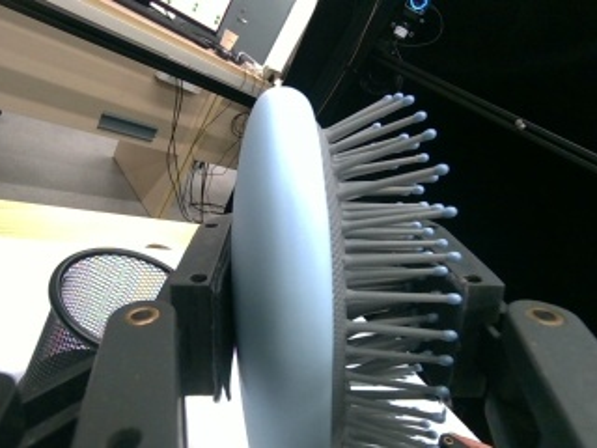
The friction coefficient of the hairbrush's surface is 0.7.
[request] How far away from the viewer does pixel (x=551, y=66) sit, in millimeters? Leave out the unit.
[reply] 1134
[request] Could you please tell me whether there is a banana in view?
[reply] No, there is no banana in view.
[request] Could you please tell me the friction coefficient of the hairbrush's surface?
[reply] It is 0.7.
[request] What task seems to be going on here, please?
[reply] The gripper seems to be grasping and holding a hairbrush.
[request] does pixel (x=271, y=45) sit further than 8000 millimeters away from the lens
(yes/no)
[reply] No.
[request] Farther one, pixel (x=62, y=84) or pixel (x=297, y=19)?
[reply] pixel (x=297, y=19)
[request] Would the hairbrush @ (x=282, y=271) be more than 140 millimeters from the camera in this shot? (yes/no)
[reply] No.
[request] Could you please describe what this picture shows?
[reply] A light blue hairbrush with grey bristles is held between the dark jaws of a gripper above a pale table, with a black mesh cup to the left and a desk with hanging cables in the background.
